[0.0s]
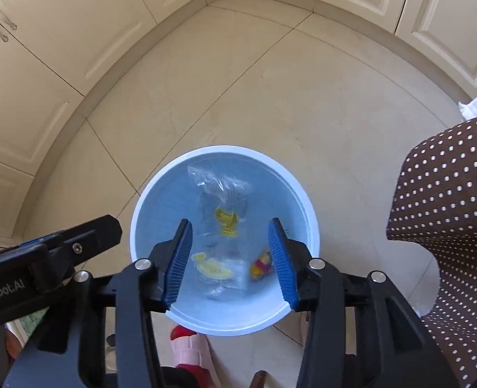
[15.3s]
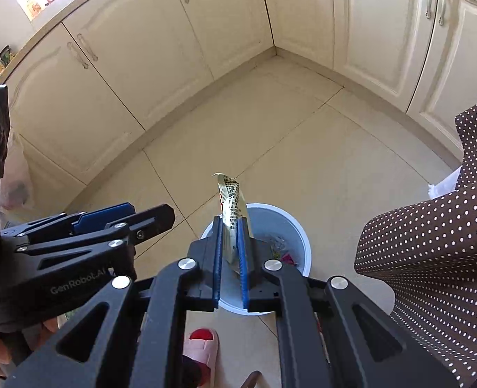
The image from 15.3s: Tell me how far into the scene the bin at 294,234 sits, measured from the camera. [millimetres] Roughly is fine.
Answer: 466 millimeters
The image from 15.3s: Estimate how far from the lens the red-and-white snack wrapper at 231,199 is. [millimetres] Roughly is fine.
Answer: 137 millimeters
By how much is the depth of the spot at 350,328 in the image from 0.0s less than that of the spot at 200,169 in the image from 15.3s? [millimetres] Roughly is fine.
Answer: 472 millimeters
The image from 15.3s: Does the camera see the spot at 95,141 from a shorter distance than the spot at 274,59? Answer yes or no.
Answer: yes
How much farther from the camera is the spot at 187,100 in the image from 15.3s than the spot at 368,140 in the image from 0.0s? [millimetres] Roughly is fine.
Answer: 490 millimeters
